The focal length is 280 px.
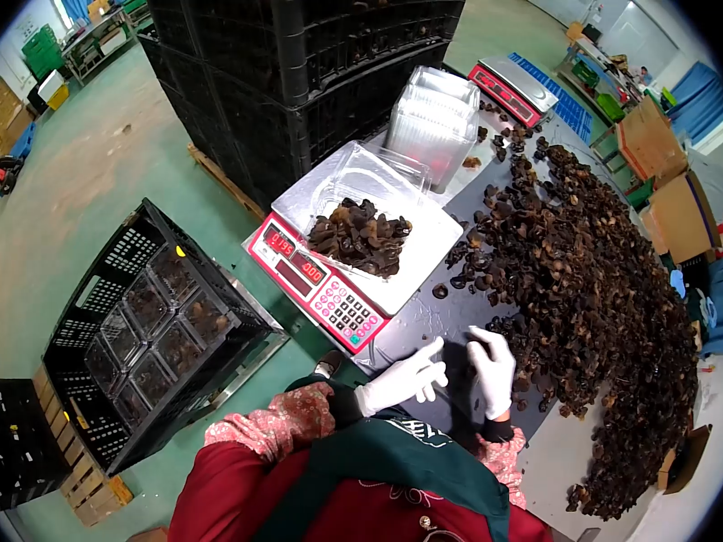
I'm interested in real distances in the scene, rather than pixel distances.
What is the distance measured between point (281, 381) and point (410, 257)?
1011 mm

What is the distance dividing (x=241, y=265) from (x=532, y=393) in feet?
4.473

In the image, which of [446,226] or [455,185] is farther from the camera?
[455,185]

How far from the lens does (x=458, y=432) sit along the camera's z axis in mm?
499

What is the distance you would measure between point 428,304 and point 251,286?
102.2cm

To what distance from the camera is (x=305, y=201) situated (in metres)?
0.477

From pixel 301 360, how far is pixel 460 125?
3.703ft

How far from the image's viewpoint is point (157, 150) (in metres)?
1.375

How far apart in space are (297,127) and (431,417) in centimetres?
62.2

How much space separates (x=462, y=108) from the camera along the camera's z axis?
1.807 feet

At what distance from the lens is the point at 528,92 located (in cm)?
74.7

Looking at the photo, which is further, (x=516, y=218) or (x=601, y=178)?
(x=601, y=178)

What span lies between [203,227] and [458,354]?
1374mm

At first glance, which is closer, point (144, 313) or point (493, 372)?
point (493, 372)

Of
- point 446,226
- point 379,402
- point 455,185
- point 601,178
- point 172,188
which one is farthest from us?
point 172,188

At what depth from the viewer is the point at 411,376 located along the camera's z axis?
367mm

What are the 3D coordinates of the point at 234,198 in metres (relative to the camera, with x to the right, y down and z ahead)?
(-0.675, -0.396, 1.335)

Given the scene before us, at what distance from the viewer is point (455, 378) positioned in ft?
1.749

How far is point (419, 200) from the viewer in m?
0.493

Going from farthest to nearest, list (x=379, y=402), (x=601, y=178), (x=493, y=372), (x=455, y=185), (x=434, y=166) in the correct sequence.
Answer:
(x=601, y=178), (x=455, y=185), (x=434, y=166), (x=493, y=372), (x=379, y=402)

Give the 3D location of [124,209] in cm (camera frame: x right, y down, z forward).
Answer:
(-146.1, -40.8, 121.3)

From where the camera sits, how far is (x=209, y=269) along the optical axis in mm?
638

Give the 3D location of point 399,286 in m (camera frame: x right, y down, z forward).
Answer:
(0.063, 0.026, 0.458)
